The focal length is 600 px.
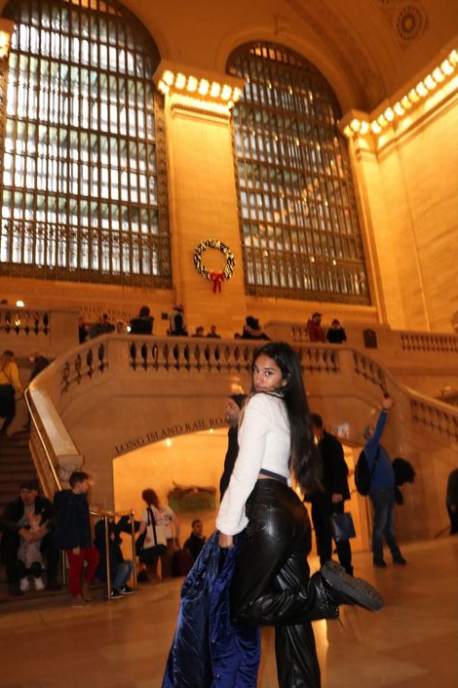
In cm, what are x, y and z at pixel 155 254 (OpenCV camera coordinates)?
(-220, -268, 1787)

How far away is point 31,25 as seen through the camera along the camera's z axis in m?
18.0

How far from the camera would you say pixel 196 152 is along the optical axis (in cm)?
1883

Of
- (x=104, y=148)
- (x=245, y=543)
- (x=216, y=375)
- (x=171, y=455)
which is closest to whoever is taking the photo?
(x=245, y=543)

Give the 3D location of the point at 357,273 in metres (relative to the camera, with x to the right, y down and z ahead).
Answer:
(4.46, -2.44, 20.77)

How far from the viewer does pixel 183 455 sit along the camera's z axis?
1413 cm

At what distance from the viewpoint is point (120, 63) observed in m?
19.2

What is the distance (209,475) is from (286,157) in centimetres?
1204

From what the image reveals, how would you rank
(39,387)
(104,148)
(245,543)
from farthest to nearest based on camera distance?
(104,148)
(39,387)
(245,543)

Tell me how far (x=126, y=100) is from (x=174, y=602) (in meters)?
17.1

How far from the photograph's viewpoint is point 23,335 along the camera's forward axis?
11.3 metres

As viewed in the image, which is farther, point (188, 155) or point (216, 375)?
point (188, 155)

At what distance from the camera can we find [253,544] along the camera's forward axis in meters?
2.33

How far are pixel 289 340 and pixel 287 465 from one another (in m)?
10.3

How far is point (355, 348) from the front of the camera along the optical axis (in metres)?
12.4

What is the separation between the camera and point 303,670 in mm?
2477

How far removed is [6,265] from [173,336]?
6.93 meters

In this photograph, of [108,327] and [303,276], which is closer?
[108,327]

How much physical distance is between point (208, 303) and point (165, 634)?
13.6m

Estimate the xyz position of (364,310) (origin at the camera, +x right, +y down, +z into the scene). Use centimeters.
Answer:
(457, -111, 2008)

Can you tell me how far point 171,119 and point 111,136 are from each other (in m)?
2.04

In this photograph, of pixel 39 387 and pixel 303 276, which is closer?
pixel 39 387

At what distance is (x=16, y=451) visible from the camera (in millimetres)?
8664
